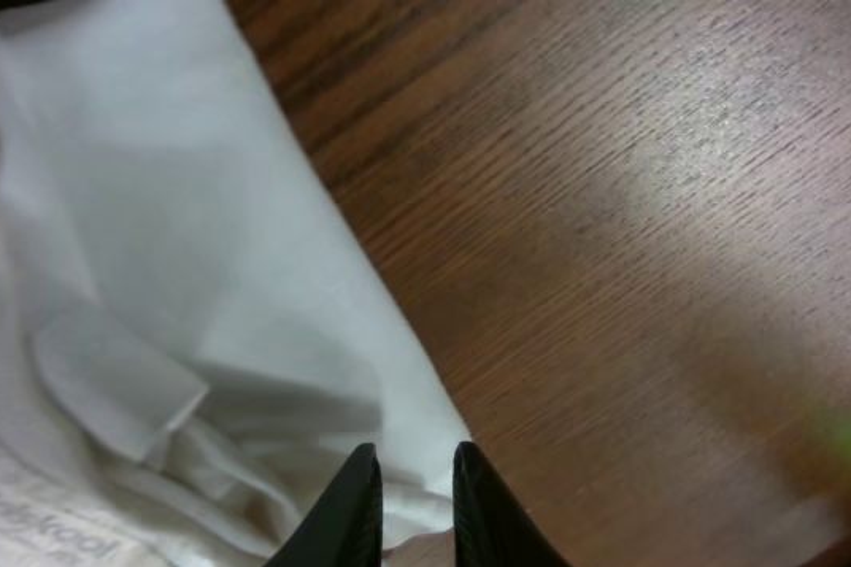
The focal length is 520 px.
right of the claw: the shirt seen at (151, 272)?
no
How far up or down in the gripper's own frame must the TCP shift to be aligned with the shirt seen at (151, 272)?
up: 0.024 m
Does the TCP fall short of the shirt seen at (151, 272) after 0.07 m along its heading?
no
